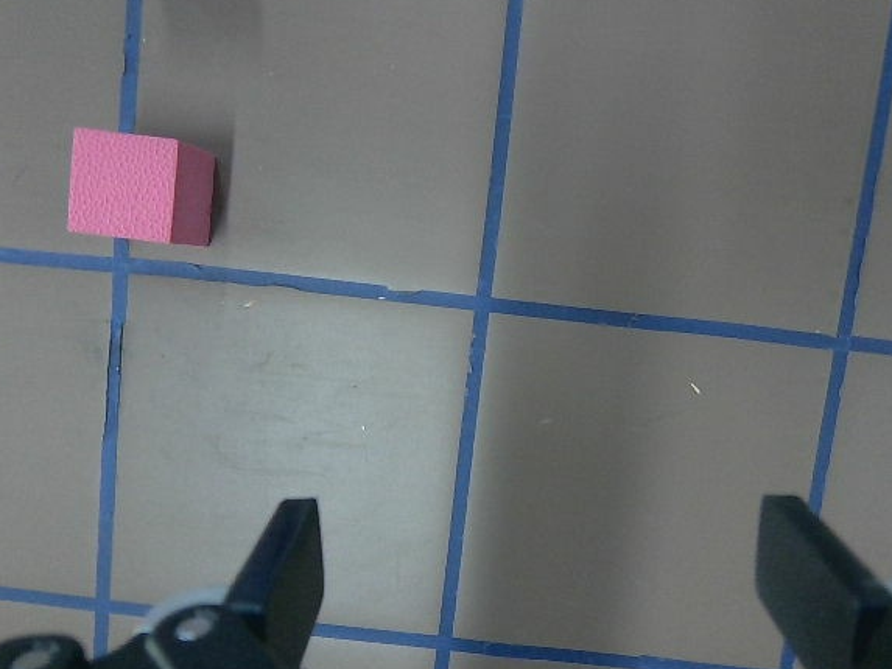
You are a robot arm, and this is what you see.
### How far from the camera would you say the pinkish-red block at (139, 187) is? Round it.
Approx. 40 cm

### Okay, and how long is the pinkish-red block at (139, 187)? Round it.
Approx. 8 cm

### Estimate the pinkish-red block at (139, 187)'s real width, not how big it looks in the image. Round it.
Approx. 6 cm

